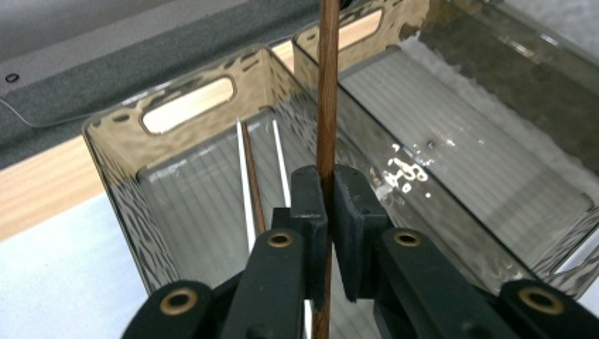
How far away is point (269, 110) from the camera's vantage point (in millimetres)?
316

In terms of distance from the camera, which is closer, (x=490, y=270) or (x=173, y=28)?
(x=490, y=270)

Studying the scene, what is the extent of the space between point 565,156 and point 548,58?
0.303 feet

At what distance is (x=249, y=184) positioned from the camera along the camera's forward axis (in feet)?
0.91

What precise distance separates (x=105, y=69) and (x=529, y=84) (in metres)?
1.44

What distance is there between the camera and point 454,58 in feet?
1.09

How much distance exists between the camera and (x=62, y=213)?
0.867 feet

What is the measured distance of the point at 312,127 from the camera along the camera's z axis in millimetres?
259

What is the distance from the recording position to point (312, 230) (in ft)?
0.25

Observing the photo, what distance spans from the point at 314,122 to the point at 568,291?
192 mm

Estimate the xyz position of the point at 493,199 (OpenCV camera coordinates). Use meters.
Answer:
(0.172, 0.026, 0.270)

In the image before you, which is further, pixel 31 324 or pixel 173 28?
pixel 173 28

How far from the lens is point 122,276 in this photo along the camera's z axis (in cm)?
24.0

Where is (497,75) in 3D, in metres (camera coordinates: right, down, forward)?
(0.196, -0.093, 0.301)

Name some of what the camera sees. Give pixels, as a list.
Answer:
- brown wooden chopstick (327,91)

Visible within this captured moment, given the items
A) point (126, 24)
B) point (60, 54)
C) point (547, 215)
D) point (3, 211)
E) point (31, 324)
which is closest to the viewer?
point (31, 324)

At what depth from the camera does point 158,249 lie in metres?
0.22

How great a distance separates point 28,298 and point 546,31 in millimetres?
598
